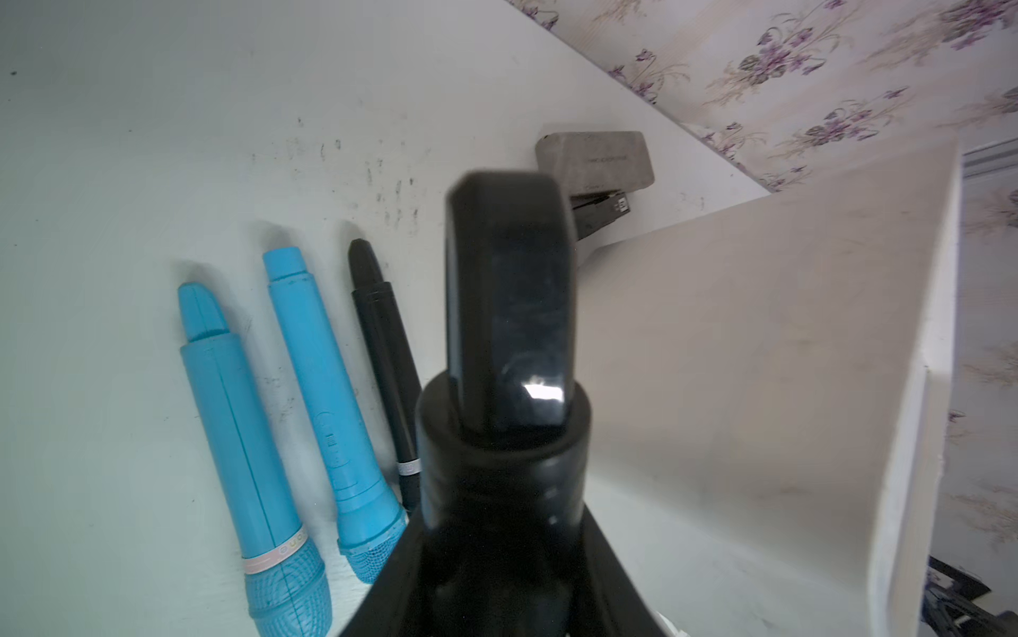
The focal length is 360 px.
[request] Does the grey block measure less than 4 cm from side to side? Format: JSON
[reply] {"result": false}
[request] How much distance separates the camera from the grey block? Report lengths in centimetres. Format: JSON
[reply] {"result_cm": 40.6}
